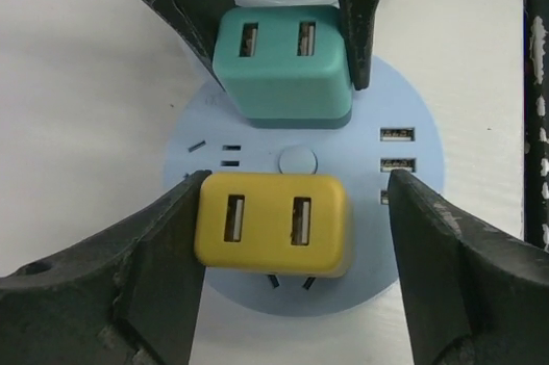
Question: Is it false or true that the yellow plug at (274,219) lies on the side of the round blue socket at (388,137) opposite the right?
Answer: true

Question: If a scanner read this picture from top to bottom, which of the yellow plug at (274,219) or the round blue socket would get scanned first?
Answer: the round blue socket

Question: Say the round blue socket is blown leftward. Does it drift toward the middle or the edge of the image?
Answer: the middle

Question: If you set aside whichever of the round blue socket and the yellow plug at (274,219) is farther from the camera, is the round blue socket what remains?
Answer: no

Question: Viewed upside down, would the yellow plug at (274,219) look lower in the photo than the round blue socket?
Answer: no

